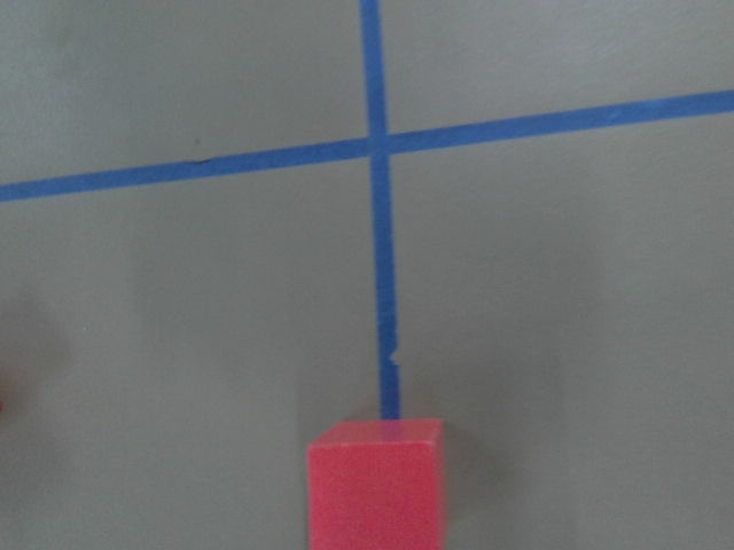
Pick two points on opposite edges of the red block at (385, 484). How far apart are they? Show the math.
Physical size ≈ 4.8 cm
Endpoints: (310, 484), (443, 484)
Apparent size = 443 − 310 = 133 px
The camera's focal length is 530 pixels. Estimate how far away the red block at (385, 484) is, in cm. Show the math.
Depth = focal length × physical size / apparent size = 530 × 4.8 / 133 = 19.1 cm
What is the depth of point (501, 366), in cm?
24.4
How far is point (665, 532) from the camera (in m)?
0.227
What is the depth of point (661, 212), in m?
0.236
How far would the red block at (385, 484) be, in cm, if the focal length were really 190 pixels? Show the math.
Depth = focal length × physical size / apparent size = 190 × 4.8 / 133 = 6.9 cm
